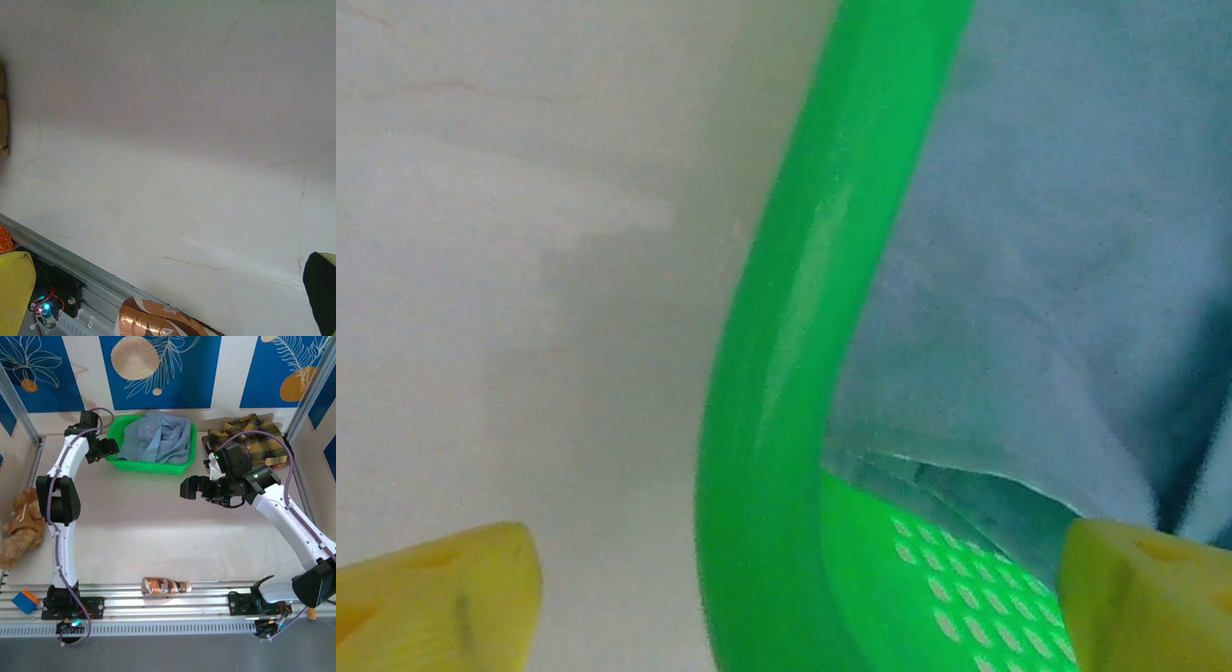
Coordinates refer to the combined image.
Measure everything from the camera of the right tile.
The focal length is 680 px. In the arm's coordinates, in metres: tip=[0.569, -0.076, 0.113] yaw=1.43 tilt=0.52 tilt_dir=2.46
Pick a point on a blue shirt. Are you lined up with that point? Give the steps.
Blue shirt: at (1094, 204)
Spot straight below the gripper: (703, 437)
Offset right in the picture: about 0.106 m
Offset up in the picture: about 0.060 m
Picture right, in the arm's axes = (cos(yaw), sin(yaw)) = (cos(1.43), sin(1.43)) = (0.140, 0.990)
Picture up, in the arm's axes = (-sin(yaw), cos(yaw)) = (-0.990, 0.140)
Move = offset right * picture right + offset up * picture up = 0.106 * (0.140, 0.990) + 0.060 * (-0.990, 0.140) = (-0.045, 0.113) m
Target = tip + move = (0.569, -0.076) + (-0.045, 0.113) = (0.524, 0.037) m
Length of the move = sqrt((-0.045)^2 + 0.113^2) = 0.122 m
Lined up (within 0.02 m)? 0.122 >= 0.02, so no
